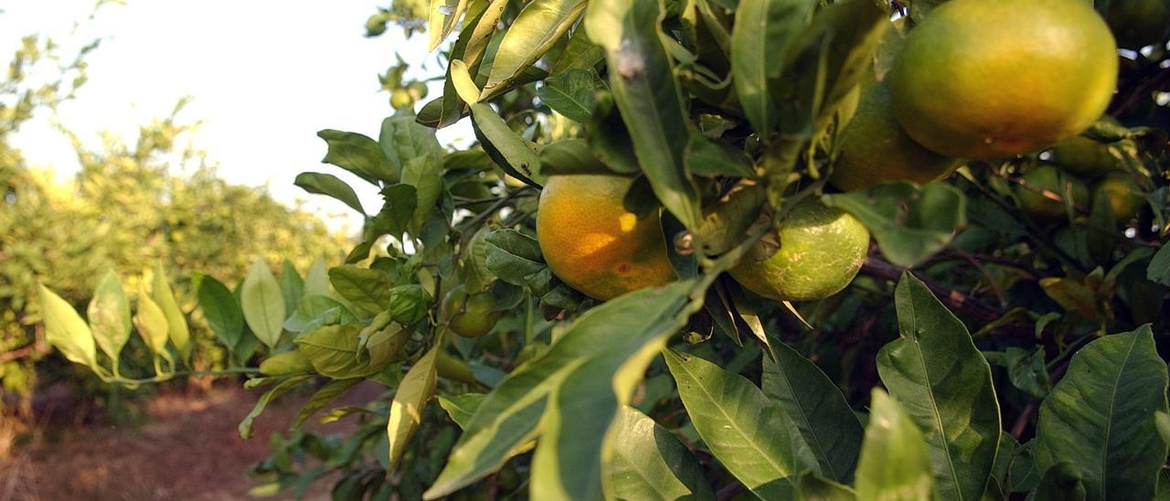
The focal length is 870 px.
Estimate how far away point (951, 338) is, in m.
0.436
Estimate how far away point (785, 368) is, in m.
0.476
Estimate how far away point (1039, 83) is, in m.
0.337
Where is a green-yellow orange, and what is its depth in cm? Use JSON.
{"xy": [807, 255], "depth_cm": 40.6}
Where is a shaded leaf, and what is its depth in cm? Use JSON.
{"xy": [410, 404], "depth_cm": 54.2}
